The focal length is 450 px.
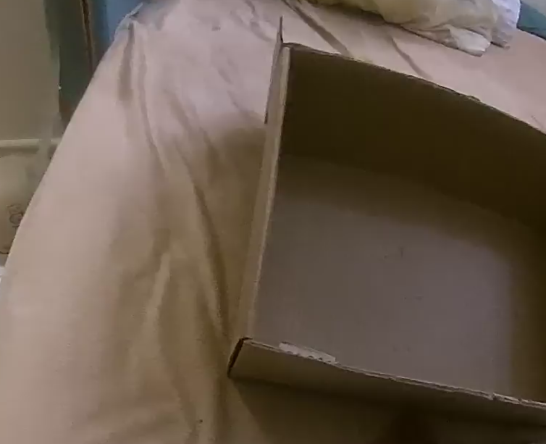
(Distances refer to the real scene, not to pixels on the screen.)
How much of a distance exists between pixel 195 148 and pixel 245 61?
229 millimetres

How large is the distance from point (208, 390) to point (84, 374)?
7.4cm

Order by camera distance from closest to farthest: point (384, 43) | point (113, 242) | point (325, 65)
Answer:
point (325, 65) < point (113, 242) < point (384, 43)

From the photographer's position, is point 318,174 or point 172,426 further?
point 318,174

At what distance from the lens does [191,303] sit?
0.281 metres

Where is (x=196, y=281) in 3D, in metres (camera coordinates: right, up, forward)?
(-0.051, -0.040, 0.294)

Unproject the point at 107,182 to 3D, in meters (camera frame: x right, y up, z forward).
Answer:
(-0.135, 0.037, 0.353)

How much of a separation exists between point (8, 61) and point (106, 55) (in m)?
0.379

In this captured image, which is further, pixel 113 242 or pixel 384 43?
pixel 384 43

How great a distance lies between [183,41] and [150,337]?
0.462m

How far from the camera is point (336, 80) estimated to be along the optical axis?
27.2 cm

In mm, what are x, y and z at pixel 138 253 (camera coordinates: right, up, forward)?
(-94, -21, 303)

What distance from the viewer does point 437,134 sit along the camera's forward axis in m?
0.297

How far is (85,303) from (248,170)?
18.5cm

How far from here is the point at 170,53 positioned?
21.42 inches

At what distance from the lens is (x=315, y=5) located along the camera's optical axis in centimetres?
91.4

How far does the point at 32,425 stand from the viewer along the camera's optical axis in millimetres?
202

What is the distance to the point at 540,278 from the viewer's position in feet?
1.104

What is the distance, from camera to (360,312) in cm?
29.0

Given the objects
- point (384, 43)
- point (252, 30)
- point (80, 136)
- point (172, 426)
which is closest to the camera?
point (172, 426)

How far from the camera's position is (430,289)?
0.308 meters

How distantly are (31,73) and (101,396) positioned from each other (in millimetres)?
756

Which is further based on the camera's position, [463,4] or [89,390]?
[463,4]
